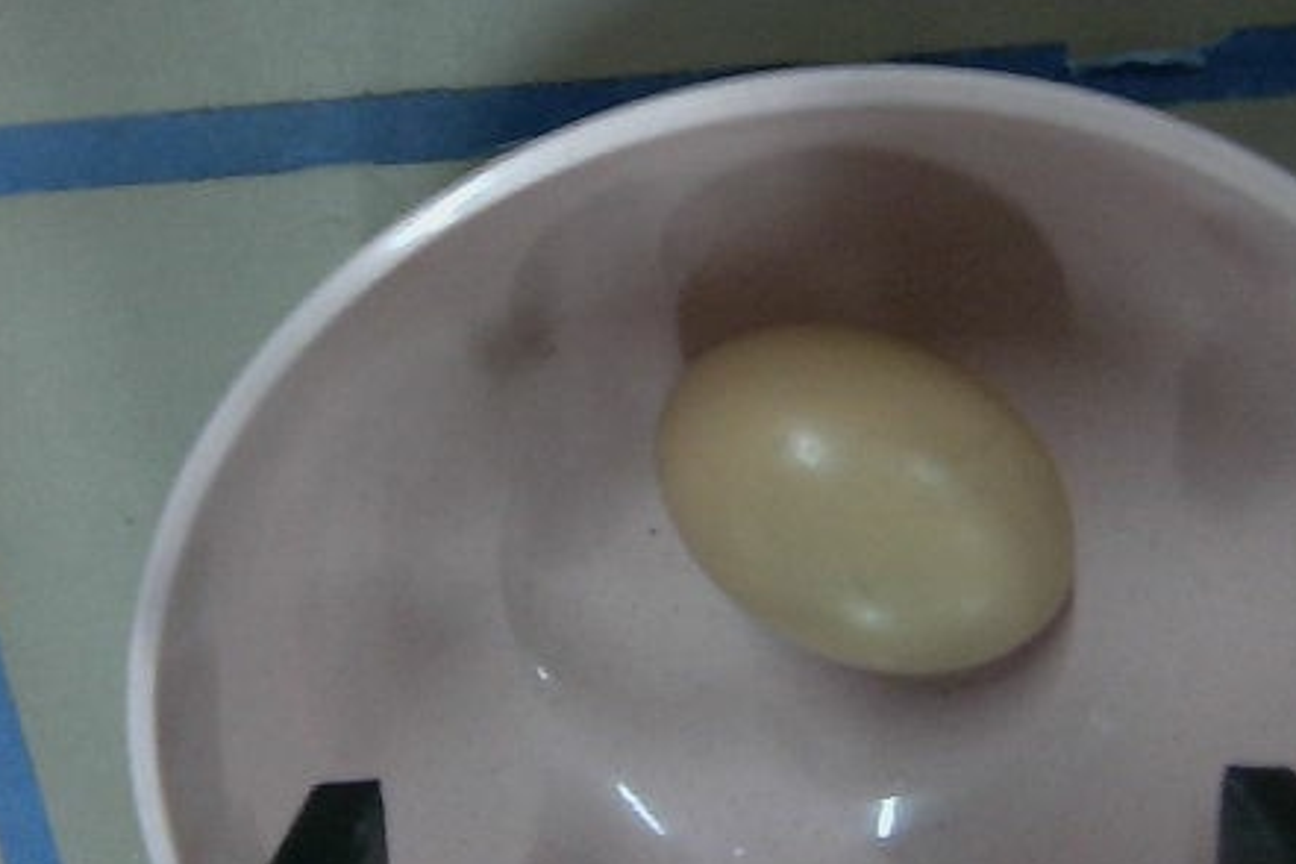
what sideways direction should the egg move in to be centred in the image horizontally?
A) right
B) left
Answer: B) left
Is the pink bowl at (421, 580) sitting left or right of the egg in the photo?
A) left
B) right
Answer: A) left
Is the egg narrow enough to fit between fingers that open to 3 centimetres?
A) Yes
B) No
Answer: B) No
